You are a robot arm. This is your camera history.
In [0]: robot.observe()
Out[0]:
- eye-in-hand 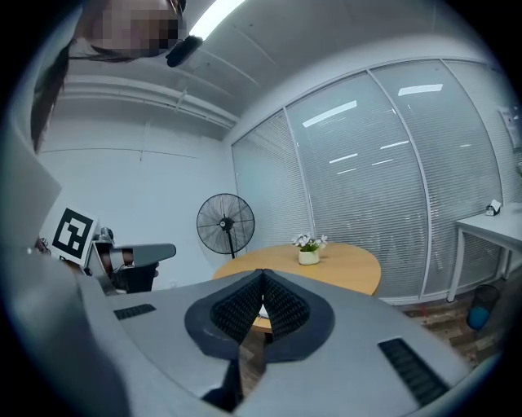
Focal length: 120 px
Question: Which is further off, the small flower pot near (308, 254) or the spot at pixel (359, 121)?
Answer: the spot at pixel (359, 121)

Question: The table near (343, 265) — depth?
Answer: roughly 0.55 metres

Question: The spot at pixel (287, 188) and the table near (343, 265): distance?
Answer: roughly 0.99 metres

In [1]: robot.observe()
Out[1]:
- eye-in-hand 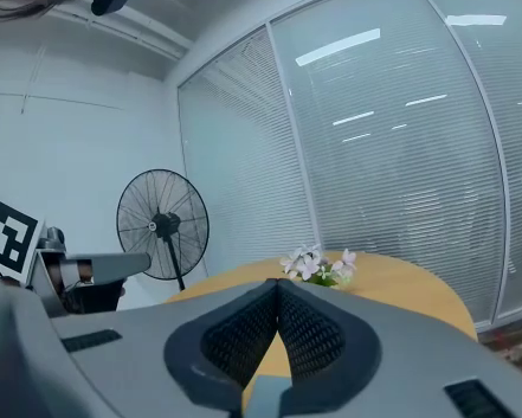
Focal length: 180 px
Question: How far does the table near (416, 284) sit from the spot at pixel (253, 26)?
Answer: roughly 1.82 metres

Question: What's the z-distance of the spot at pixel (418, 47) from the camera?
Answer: roughly 0.52 metres

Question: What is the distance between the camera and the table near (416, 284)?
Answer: roughly 0.41 metres

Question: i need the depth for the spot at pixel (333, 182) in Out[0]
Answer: roughly 1.05 metres

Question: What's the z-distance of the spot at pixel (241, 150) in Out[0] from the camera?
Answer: roughly 1.83 metres

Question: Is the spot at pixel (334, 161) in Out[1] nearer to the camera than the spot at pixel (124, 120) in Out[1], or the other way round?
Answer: the spot at pixel (334, 161) in Out[1]

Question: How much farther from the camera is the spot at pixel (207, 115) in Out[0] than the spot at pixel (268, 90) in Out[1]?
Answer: 0.52 metres

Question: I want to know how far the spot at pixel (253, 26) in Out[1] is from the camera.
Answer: roughly 0.98 metres

